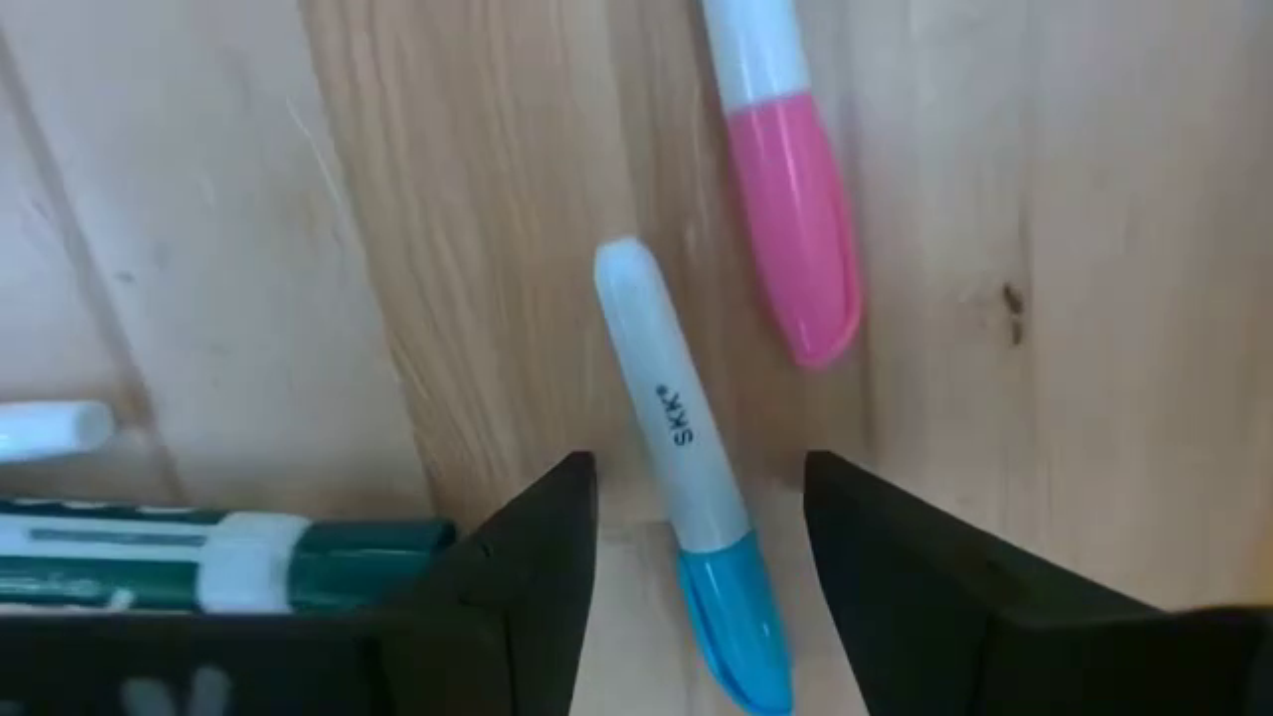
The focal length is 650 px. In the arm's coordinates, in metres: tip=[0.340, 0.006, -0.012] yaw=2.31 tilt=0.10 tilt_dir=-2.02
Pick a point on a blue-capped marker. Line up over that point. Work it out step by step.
Blue-capped marker: at (736, 623)
Where the gripper would land: (700, 472)
Error right in the picture ≈ 0.006 m
Error up in the picture ≈ -0.023 m
Picture right, in the arm's axes = (cos(yaw), sin(yaw)) = (cos(2.31), sin(2.31)) = (-0.674, 0.739)
Picture up, in the arm's axes = (-sin(yaw), cos(yaw)) = (-0.739, -0.674)
Move = error right × picture right + error up × picture up = 0.006 × (-0.674, 0.739) + (-0.023) × (-0.739, -0.674) = (0.013, 0.020) m
Target = tip + move = (0.340, 0.006) + (0.013, 0.020) = (0.353, 0.026) m
Distance to move = √(0.013² + 0.020²) = 0.024 m
Lined up to begin with (within 0.02 m)? 0.024 ≥ 0.02, so no
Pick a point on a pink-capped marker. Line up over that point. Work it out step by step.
Pink-capped marker: at (780, 146)
Where the gripper would land: (700, 472)
Error right in the picture ≈ 0.009 m
Error up in the picture ≈ 0.051 m
Picture right, in the arm's axes = (cos(yaw), sin(yaw)) = (cos(2.31), sin(2.31)) = (-0.674, 0.739)
Picture up, in the arm's axes = (-sin(yaw), cos(yaw)) = (-0.739, -0.674)
Move = error right × picture right + error up × picture up = 0.009 × (-0.674, 0.739) + 0.051 × (-0.739, -0.674) = (-0.044, -0.028) m
Target = tip + move = (0.340, 0.006) + (-0.044, -0.028) = (0.296, -0.022) m
Distance to move = √((-0.044)² + (-0.028)²) = 0.052 m
Lined up to begin with (within 0.02 m)? 0.052 ≥ 0.02, so no
